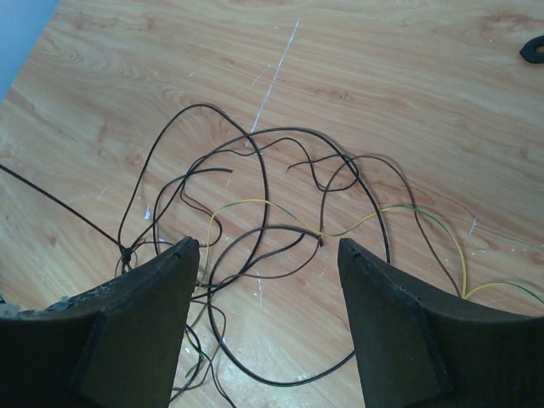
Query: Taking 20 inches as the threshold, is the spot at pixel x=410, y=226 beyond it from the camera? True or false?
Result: False.
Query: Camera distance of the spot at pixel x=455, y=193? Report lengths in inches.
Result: It's about 10.8 inches away.
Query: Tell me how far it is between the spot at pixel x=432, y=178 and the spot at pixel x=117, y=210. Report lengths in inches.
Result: That's roughly 14.6 inches.
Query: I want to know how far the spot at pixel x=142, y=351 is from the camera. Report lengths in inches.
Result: About 3.4 inches from the camera.
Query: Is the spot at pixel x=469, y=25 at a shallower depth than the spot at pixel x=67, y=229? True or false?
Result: True.
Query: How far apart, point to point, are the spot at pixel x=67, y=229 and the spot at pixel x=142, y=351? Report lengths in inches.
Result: approx 17.7 inches
